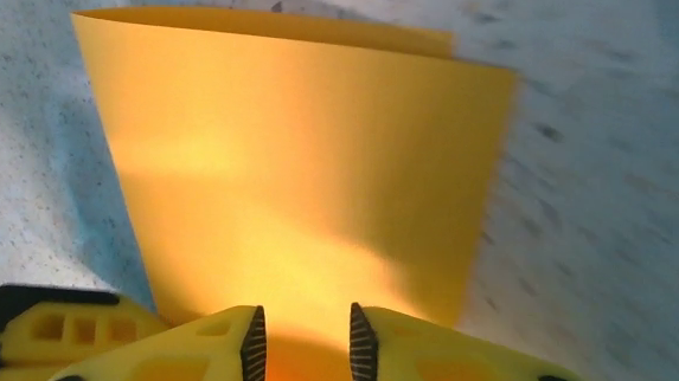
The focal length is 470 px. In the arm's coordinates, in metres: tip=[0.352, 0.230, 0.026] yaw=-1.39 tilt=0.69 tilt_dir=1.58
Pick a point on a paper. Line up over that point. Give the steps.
Paper: at (288, 176)
Spot straight below the gripper: (355, 287)
Error right in the image ~ -0.016 m
Error up in the image ~ 0.024 m
Image right, in the arm's axes = (cos(yaw), sin(yaw)) = (cos(-1.39), sin(-1.39)) = (0.180, -0.984)
Image up, in the arm's axes = (-sin(yaw), cos(yaw)) = (0.984, 0.180)
Move = error right * image right + error up * image up = -0.016 * (0.180, -0.984) + 0.024 * (0.984, 0.180) = (0.021, 0.020) m
Target = tip + move = (0.352, 0.230) + (0.021, 0.020) = (0.373, 0.250) m
Length of the move = sqrt(0.021**2 + 0.020**2) = 0.029 m
Lined up to begin with (within 0.02 m)? 0.029 >= 0.02, so no
